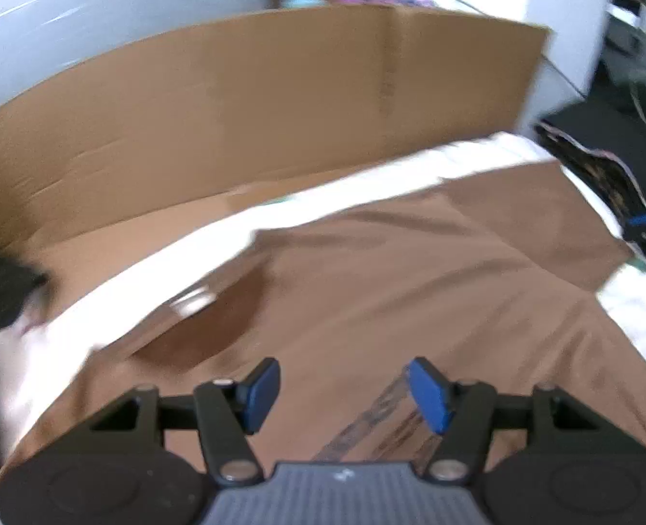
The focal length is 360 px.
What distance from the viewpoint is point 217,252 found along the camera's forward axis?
1.037 feet

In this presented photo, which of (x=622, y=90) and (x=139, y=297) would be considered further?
(x=622, y=90)

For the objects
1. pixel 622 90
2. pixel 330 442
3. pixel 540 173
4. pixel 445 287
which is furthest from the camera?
pixel 622 90

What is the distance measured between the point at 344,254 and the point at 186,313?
141 mm

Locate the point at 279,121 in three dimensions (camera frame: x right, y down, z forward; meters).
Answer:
(-0.051, -0.161, 0.385)

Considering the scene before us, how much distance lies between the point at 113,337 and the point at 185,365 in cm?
7.8

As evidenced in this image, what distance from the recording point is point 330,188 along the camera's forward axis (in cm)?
37.4

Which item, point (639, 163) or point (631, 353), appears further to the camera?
point (639, 163)

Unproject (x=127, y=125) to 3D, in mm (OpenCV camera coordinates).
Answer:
(-222, -154, 339)

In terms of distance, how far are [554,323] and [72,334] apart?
417 mm

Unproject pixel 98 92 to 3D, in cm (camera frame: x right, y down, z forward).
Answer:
(-24.7, -18.4, 29.9)

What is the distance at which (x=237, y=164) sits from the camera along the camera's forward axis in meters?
0.414

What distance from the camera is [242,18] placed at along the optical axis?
0.956 feet

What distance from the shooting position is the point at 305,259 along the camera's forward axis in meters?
0.302

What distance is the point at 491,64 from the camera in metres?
0.363

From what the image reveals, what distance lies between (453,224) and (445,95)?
0.186 metres

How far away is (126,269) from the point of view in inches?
12.29

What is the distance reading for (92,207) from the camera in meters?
0.396

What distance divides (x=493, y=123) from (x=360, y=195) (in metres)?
0.252

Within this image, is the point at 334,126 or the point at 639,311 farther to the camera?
the point at 334,126

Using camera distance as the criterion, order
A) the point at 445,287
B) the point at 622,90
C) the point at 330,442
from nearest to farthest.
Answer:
the point at 330,442 < the point at 445,287 < the point at 622,90

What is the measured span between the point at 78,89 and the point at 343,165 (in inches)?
13.34

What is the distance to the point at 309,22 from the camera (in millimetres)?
309
